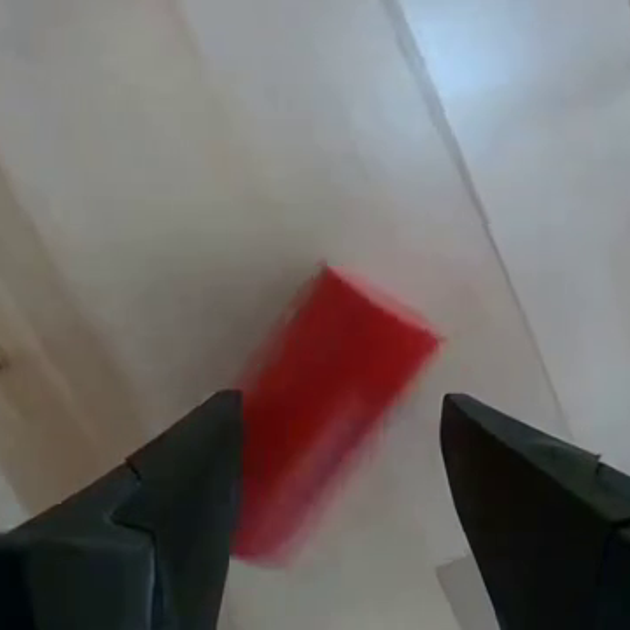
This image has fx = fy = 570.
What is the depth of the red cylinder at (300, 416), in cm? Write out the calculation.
Actual span ≈ 3.0 cm
Opposite edges: (243, 375), (359, 459)
Span in pixels = √((359 − 243)² + (459 − 375)²) = 143 px
Depth = focal length × actual span / span in pixels = 570 × 3.0 / 143 = 12.0 cm
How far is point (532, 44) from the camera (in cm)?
11.9
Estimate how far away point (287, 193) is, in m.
0.13
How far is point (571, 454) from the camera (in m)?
0.08
